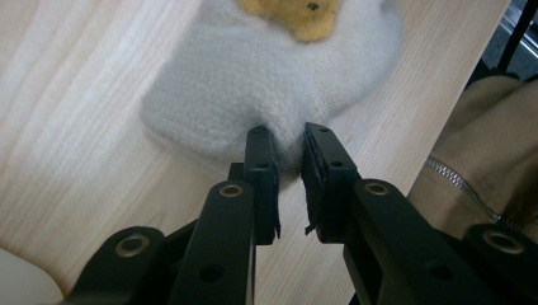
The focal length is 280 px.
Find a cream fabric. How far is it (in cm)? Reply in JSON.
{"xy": [267, 76], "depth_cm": 11.3}
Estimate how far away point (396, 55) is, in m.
0.180
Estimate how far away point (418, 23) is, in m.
0.187
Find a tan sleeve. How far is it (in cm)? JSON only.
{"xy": [489, 153], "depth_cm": 19.8}
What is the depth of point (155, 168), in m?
0.156
